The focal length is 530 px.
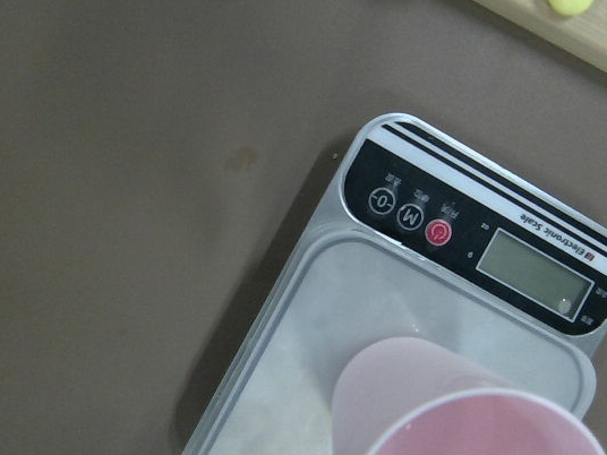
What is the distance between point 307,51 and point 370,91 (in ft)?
0.113

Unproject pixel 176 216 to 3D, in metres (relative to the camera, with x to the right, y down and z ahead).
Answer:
(-0.059, -0.005, 0.242)

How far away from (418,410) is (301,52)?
160mm

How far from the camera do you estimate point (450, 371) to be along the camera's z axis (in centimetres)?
19.1

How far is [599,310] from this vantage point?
0.808ft

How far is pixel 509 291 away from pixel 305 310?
3.75 inches

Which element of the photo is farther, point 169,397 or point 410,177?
point 169,397

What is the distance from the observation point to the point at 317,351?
0.713ft

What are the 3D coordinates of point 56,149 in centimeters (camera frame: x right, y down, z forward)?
(-11.0, -3.5, 23.4)

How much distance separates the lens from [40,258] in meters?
0.238

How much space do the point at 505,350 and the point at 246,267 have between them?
120mm

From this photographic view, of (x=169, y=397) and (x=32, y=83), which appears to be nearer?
(x=32, y=83)

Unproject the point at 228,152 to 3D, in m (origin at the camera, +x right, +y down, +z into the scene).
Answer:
(-0.035, -0.035, 0.241)

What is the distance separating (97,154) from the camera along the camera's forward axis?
0.236 metres

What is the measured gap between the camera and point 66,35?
229 millimetres

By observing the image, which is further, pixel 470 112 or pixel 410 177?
pixel 470 112

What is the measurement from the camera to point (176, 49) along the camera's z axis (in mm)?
233

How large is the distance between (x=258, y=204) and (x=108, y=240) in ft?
0.231

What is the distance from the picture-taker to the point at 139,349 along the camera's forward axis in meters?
0.247

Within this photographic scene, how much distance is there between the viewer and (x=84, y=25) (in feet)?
0.750

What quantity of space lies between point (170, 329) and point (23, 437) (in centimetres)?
8.5
